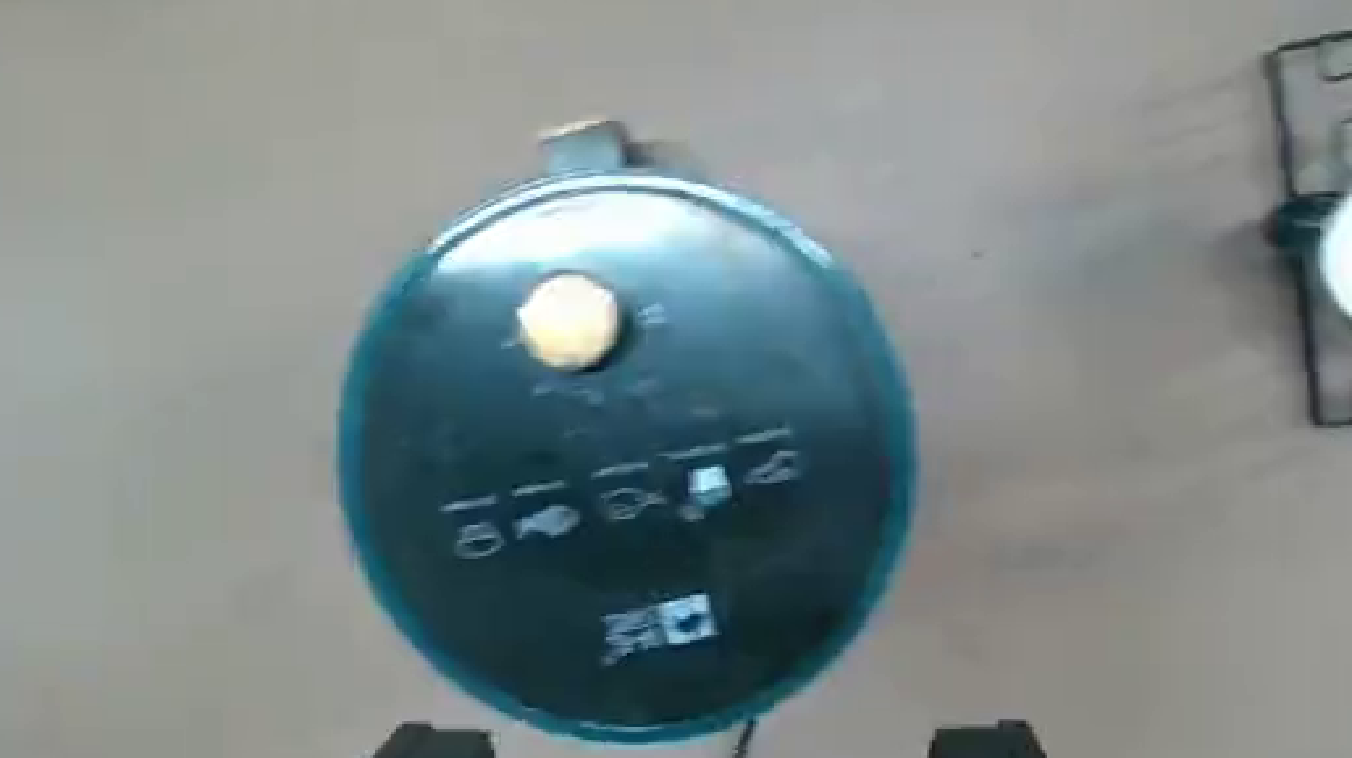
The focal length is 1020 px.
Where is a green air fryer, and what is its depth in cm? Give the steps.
Pixel: (620, 449)
Endpoints: (410, 263), (844, 648)
Apparent span = √((844 − 410)² + (648 − 263)²) = 580 px
True span ≈ 20.9 cm
Distance = focal length × true span ÷ apparent span = 1020 × 20.9 ÷ 580 = 36.8 cm
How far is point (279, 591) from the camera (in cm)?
64.3
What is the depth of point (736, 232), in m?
0.355
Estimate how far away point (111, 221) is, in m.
0.615
